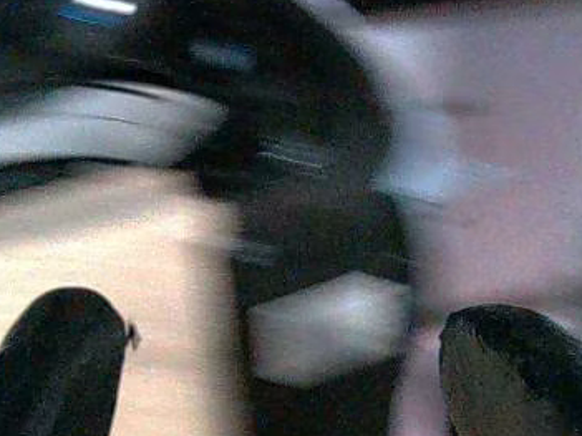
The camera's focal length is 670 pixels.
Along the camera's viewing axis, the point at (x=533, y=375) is 8 centimetres out.
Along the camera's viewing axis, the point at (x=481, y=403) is 9 centimetres out.
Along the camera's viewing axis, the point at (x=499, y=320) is 9 centimetres out.
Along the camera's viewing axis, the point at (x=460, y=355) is 10 centimetres out.
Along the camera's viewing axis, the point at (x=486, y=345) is 9 centimetres out.
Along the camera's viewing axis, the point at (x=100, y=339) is 9 centimetres out.
